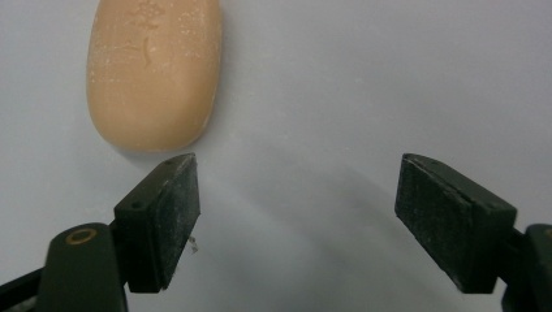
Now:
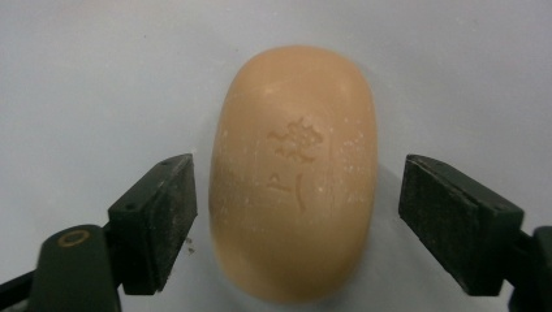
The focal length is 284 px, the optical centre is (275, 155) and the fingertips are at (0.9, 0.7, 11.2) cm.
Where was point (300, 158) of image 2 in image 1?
[147, 26]
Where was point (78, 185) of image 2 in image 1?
out of view
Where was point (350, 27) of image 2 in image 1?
out of view
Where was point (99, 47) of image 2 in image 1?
out of view
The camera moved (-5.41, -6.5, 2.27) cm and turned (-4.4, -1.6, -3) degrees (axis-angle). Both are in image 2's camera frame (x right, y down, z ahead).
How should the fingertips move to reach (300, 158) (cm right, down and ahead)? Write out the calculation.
Match in image 1: (147, 26)
Lens distortion: small
With the camera's turn undone = (147, 26) rotated by (4.4, 1.6, 3) degrees = (159, -6)
Parallax in y = -6 - 158 = -164 px
Pixels from centre = -6 - 155 = -161 px
Depth = (focal length * move down - pixels from centre * move ahead) / parallax = (284 * (-6.5) - (-161) * 2.27) / (-164) = (-1846 - (-365.47)) / (-164) = -1480.53 / (-164) = 9.0 cm
Right of the camera = (x - centre x) * depth / focal length = (300 - 275) * 9.0 / 284 = 0.8 cm
Down from the camera = (y - centre y) * depth / focal length = (158 - 155) * 9.0 / 284 = 0.1 cm
From the fingertips = (right, down, depth) - fingertips = (0.8, 0.1, 9.0) - (0.9, 0.7, 11.2) = (-0.1, -0.6, -2.2) cm
Is that point where the fingertips would close? maybe
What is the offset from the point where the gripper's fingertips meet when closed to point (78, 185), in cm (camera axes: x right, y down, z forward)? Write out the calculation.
Match in image 1: out of view, so can't triangulate
Estimated depth ~ 12.2 cm
Right of the camera = (x - centre x) * depth / focal length = (78 - 275) * 12.2 / 284 = -8.5 cm
Down from the camera = (y - centre y) * depth / focal length = (185 - 155) * 12.2 / 284 = 1.3 cm
From the fingertips = (right, down, depth) - fingertips = (-8.5, 1.3, 12.2) - (0.9, 0.7, 11.2) = (-9.4, 0.6, 1.0) cm
Is that point where the fingertips would close? no
